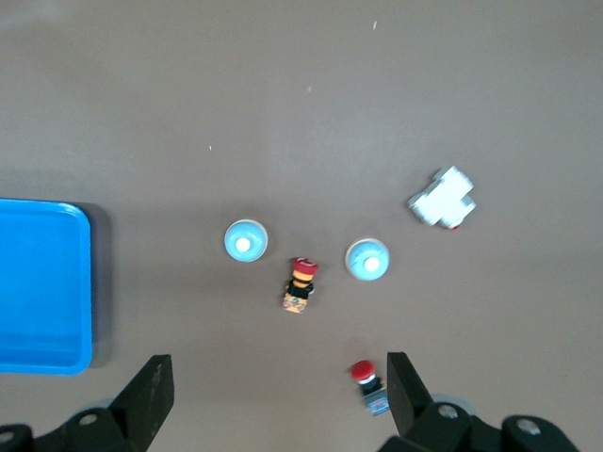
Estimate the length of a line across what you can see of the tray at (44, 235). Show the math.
Actual span ≈ 26.3 cm
Edges: (46, 201), (46, 373)
Apparent span = 373 − 201 = 172 px
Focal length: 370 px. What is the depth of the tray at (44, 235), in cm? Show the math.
Depth = focal length × actual span / apparent span = 370 × 26.3 / 172 = 56.6 cm
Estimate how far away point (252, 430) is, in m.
0.597
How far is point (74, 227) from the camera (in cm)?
54.6
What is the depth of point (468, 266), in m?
0.563
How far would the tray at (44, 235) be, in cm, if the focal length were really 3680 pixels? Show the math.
Depth = focal length × actual span / apparent span = 3680 × 26.3 / 172 = 562.7 cm
